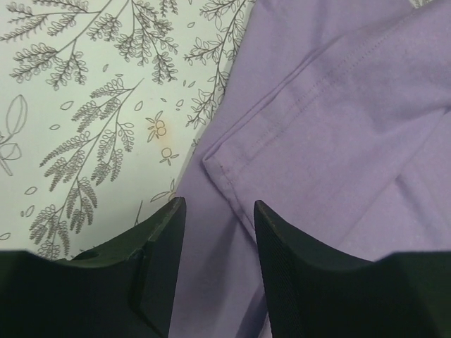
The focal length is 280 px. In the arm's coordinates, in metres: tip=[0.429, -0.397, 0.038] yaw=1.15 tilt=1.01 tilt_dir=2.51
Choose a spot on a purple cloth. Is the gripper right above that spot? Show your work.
Purple cloth: at (328, 130)
Where the gripper would land: (208, 204)
Gap right in the picture ≈ 0.085 m
Gap up in the picture ≈ 0.051 m
Picture right, in the arm's axes = (cos(yaw), sin(yaw)) = (cos(1.15), sin(1.15)) = (0.408, 0.913)
Picture up, in the arm's axes = (-sin(yaw), cos(yaw)) = (-0.913, 0.408)
Move = gap right × picture right + gap up × picture up = 0.085 × (0.408, 0.913) + 0.051 × (-0.913, 0.408) = (-0.012, 0.098) m
Target = tip + move = (0.429, -0.397) + (-0.012, 0.098) = (0.417, -0.299) m
Distance to move = √((-0.012)² + 0.098²) = 0.099 m
Lined up (within 0.02 m)? 0.099 ≥ 0.02, so no
